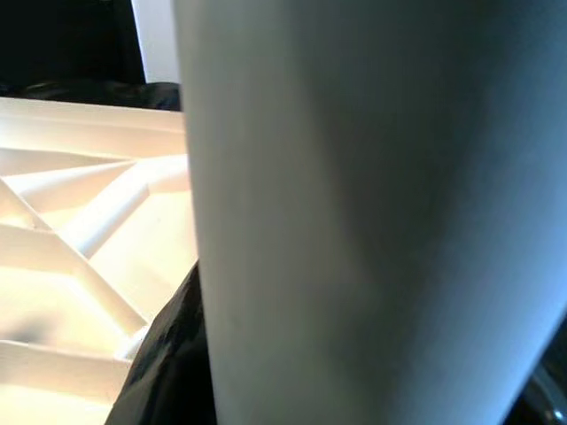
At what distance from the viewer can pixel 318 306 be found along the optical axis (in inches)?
2.16

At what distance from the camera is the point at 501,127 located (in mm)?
41

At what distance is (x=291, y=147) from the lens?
0.05 m

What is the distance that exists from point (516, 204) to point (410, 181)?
1.4 centimetres

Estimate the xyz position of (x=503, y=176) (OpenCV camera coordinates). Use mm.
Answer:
(27, -4, 43)

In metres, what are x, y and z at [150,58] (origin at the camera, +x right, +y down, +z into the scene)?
(-0.241, -0.274, 0.649)

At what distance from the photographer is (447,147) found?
1.68 inches

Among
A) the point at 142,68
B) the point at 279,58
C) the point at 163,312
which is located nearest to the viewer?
the point at 279,58

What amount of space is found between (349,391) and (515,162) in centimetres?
4.4

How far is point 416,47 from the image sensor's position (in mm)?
40

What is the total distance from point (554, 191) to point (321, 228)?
2.9cm

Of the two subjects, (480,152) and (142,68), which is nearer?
(480,152)

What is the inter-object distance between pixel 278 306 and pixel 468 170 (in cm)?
3.4

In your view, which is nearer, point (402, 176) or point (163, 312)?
point (402, 176)

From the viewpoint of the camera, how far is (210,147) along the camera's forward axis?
50 mm

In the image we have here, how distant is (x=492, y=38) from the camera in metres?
0.04

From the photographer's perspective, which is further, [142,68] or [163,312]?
[142,68]

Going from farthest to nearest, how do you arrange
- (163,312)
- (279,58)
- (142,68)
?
(142,68), (163,312), (279,58)

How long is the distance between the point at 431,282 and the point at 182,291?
46 millimetres

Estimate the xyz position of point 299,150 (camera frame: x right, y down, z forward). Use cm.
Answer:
(0.2, -0.8, 4.8)

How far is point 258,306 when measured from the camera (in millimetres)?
59

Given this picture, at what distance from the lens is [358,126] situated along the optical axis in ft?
0.15
